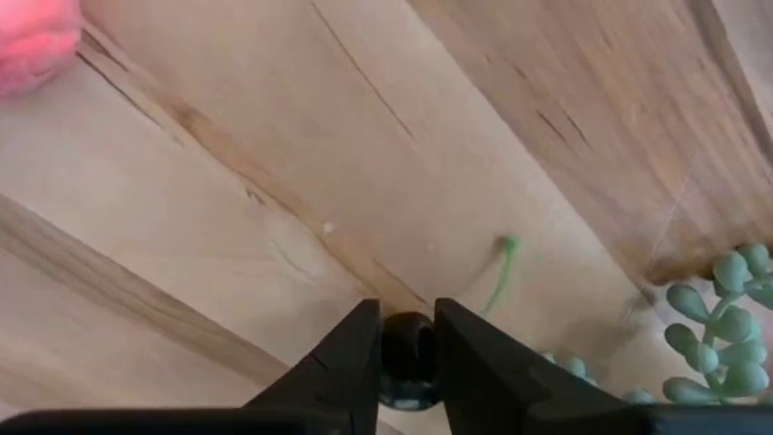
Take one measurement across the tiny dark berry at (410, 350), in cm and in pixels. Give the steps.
Actual size ≈ 2.5 cm
Edge pixels: (410, 312), (410, 411)
Apparent size = 411 − 312 = 99 px
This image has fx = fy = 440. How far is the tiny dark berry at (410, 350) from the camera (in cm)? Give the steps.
Distance from the camera = focal length × actual size ÷ apparent size = 440 × 2.5 ÷ 99 = 11.1 cm
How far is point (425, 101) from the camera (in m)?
0.096
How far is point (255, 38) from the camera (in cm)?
8.5
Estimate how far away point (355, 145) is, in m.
0.099
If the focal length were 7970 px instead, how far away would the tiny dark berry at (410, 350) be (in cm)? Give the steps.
Distance from the camera = focal length × actual size ÷ apparent size = 7970 × 2.5 ÷ 99 = 201.3 cm
